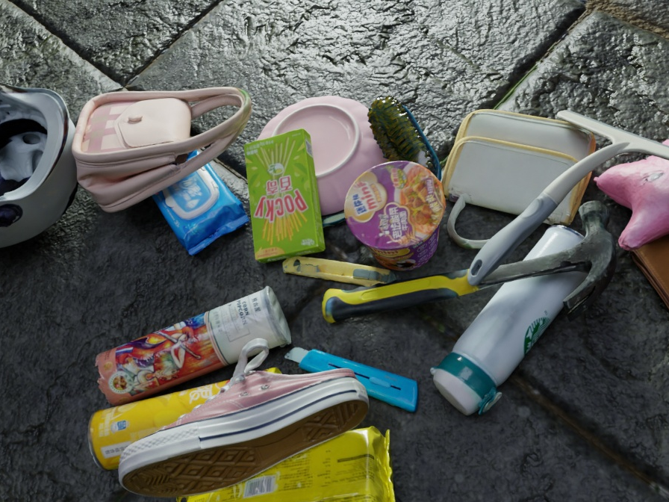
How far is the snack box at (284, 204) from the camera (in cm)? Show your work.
Opposite edges: (275, 136), (291, 256)
Physical size across the line of sight ~ 15.2 cm
Apparent size = sqrt((291 - 275)**2 + (256 - 136)**2) = 121 px
Focal length ~ 690 px
Depth = focal length * physical size / apparent size = 690 * 15.2 / 121 = 86.7 cm
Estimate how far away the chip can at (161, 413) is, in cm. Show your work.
Opposite edges: (105, 469), (225, 381)
Physical size across the line of sight ~ 16.4 cm
Apparent size = sqrt((225 - 105)**2 + (469 - 381)**2) = 149 px
Depth = focal length * physical size / apparent size = 690 * 16.4 / 149 = 75.9 cm
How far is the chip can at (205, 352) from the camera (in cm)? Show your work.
Opposite edges: (98, 387), (283, 313)
Physical size across the line of sight ~ 23.1 cm
Apparent size = sqrt((283 - 98)**2 + (387 - 313)**2) = 199 px
Depth = focal length * physical size / apparent size = 690 * 23.1 / 199 = 80.1 cm
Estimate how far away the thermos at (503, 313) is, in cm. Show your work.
Opposite edges: (583, 235), (447, 399)
Physical size across the line of sight ~ 22.7 cm
Apparent size = sqrt((583 - 447)**2 + (399 - 235)**2) = 213 px
Depth = focal length * physical size / apparent size = 690 * 22.7 / 213 = 73.5 cm
